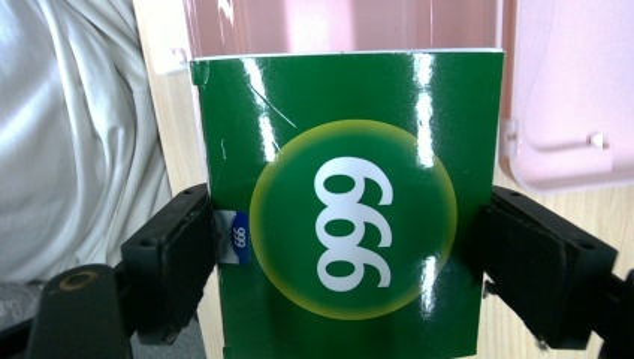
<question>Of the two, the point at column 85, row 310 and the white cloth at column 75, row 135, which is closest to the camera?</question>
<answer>the point at column 85, row 310</answer>
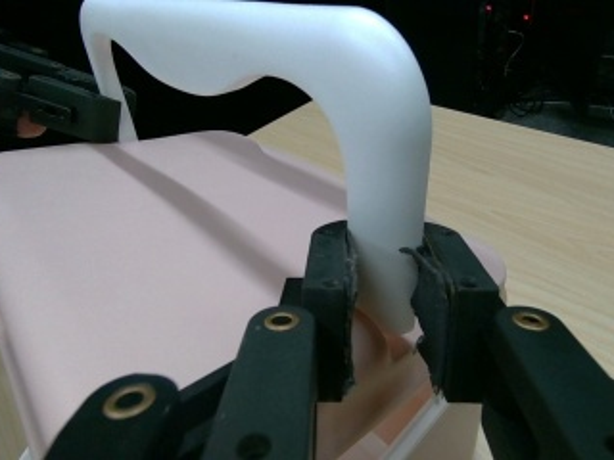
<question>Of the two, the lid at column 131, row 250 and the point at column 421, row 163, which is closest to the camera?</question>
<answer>the point at column 421, row 163</answer>
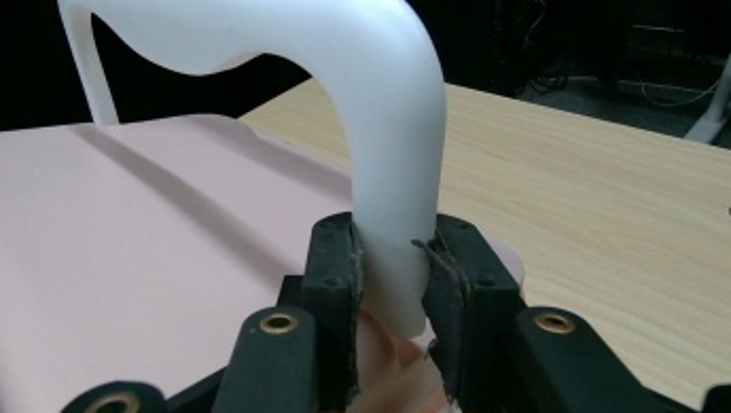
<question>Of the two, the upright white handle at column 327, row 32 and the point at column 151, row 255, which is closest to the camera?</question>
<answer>the upright white handle at column 327, row 32</answer>
